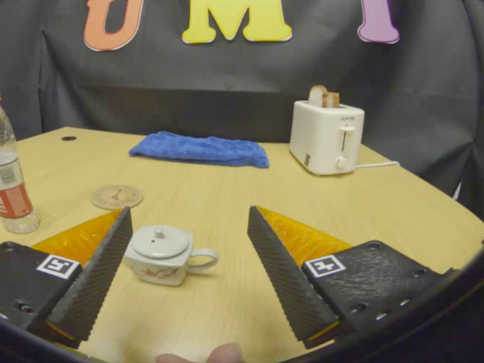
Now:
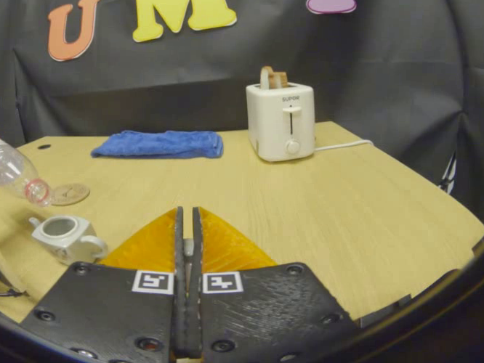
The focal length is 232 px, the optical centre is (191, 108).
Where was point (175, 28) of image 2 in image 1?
[229, 35]
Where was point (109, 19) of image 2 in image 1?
[156, 16]
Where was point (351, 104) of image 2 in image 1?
[380, 129]
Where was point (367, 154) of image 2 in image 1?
[398, 173]
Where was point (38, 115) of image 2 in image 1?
[60, 103]
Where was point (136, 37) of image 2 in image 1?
[185, 38]
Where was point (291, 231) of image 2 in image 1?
[355, 235]
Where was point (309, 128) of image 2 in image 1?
[356, 146]
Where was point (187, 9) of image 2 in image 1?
[243, 18]
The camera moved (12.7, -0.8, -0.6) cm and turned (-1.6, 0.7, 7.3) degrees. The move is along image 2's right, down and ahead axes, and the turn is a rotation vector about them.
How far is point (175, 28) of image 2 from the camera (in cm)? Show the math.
In image 1: (229, 35)
Lens distortion: too large to triangulate
Depth by eye ≈ 69.9 cm
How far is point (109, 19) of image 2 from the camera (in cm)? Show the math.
In image 1: (156, 16)
Lens distortion: too large to triangulate
Depth by eye ≈ 77.9 cm
